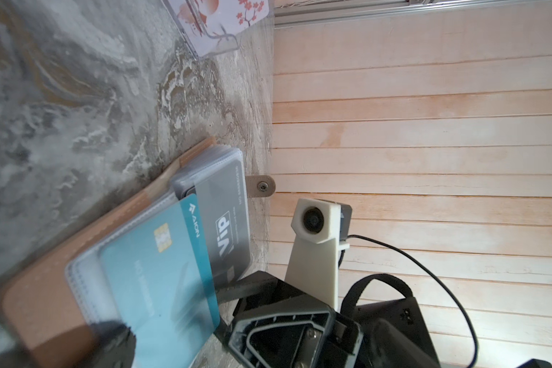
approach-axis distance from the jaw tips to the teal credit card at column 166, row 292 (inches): 0.9
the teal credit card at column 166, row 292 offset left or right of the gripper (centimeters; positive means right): -3.9
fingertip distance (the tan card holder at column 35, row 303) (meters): 0.069
